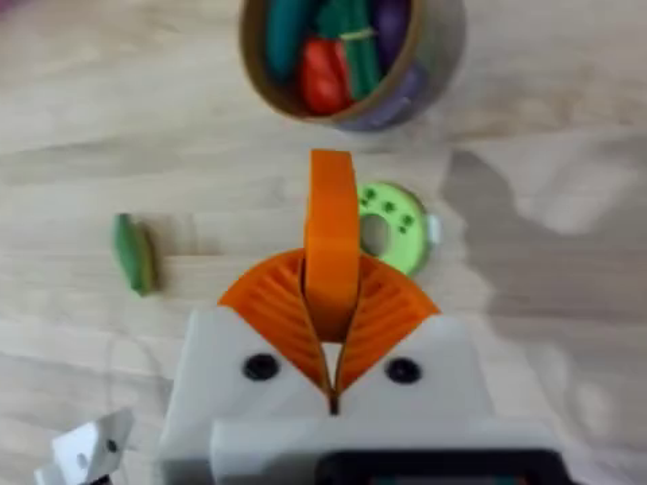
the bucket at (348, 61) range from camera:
35.5 centimeters
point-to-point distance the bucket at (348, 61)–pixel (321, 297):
25.1 centimeters
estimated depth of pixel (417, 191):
41.8 centimeters
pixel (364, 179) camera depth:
43.8 centimeters
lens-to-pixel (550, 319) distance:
37.7 centimeters
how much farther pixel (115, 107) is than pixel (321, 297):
41.3 centimeters
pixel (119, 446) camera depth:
37.1 centimeters
